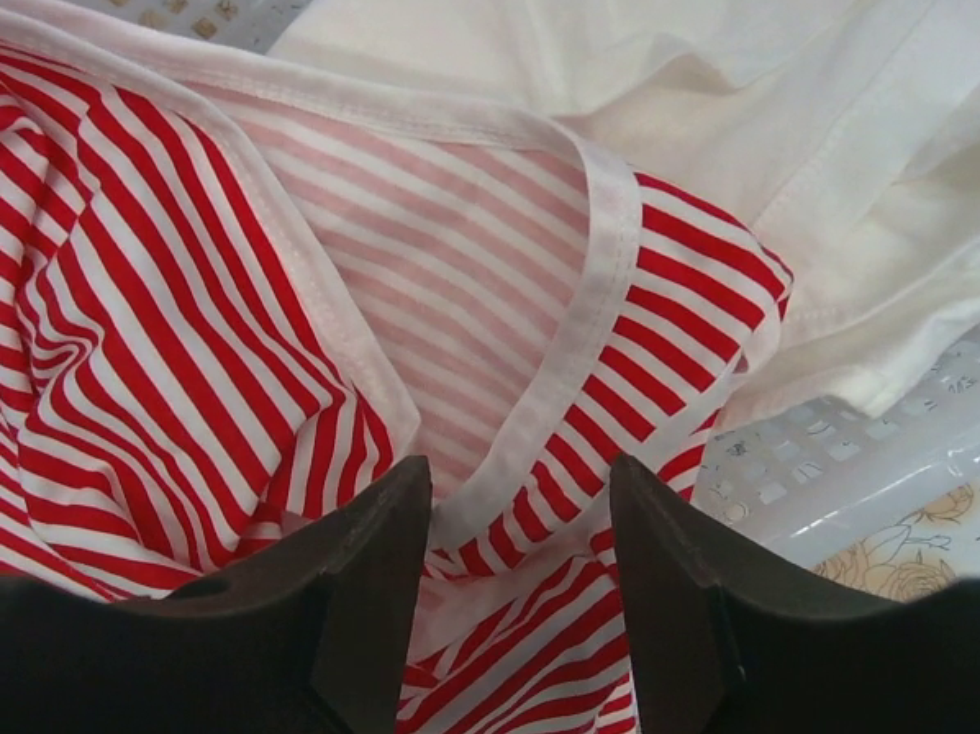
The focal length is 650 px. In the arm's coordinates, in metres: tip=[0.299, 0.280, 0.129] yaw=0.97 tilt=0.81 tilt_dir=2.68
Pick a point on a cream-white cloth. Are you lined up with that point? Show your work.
Cream-white cloth: pixel (869, 125)
Going straight down, the gripper lands at: (525, 462)
Error right in the image ≈ 0.089 m
Error up in the image ≈ 0.086 m
Image right, in the arm's axes = (cos(yaw), sin(yaw)) = (cos(0.97), sin(0.97)) = (0.565, 0.825)
Image up, in the arm's axes = (-sin(yaw), cos(yaw)) = (-0.825, 0.565)
Move = error right × image right + error up × image up = 0.089 × (0.565, 0.825) + 0.086 × (-0.825, 0.565) = (-0.021, 0.122) m
Goal = tip + move = (0.299, 0.280) + (-0.021, 0.122) = (0.278, 0.402) m
Length of the move = √((-0.021)² + 0.122²) = 0.124 m
Lined up (within 0.02 m)? 0.124 ≥ 0.02, so no
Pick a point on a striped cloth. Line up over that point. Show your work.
Striped cloth: pixel (274, 290)
Going straight down, the gripper lands at: (525, 462)
Error right in the image ≈ -0.065 m
Error up in the image ≈ 0.042 m
Image right, in the arm's axes = (cos(yaw), sin(yaw)) = (cos(0.97), sin(0.97)) = (0.565, 0.825)
Image up, in the arm's axes = (-sin(yaw), cos(yaw)) = (-0.825, 0.565)
Move = error right × image right + error up × image up = -0.065 × (0.565, 0.825) + 0.042 × (-0.825, 0.565) = (-0.071, -0.030) m
Goal = tip + move = (0.299, 0.280) + (-0.071, -0.030) = (0.228, 0.250) m
Length of the move = √((-0.071)² + (-0.030)²) = 0.077 m
Lined up before the move (within 0.02 m)? 0.077 ≥ 0.02, so no
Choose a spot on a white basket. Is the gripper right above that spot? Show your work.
White basket: pixel (246, 18)
Going straight down, the gripper lands at: (525, 462)
Error right in the image ≈ -0.110 m
Error up in the image ≈ 0.145 m
Image right, in the arm's axes = (cos(yaw), sin(yaw)) = (cos(0.97), sin(0.97)) = (0.565, 0.825)
Image up, in the arm's axes = (-sin(yaw), cos(yaw)) = (-0.825, 0.565)
Move = error right × image right + error up × image up = -0.110 × (0.565, 0.825) + 0.145 × (-0.825, 0.565) = (-0.182, -0.009) m
Goal = tip + move = (0.299, 0.280) + (-0.182, -0.009) = (0.117, 0.271) m
Length of the move = √((-0.182)² + (-0.009)²) = 0.182 m
Lined up (within 0.02 m)? 0.182 ≥ 0.02, so no
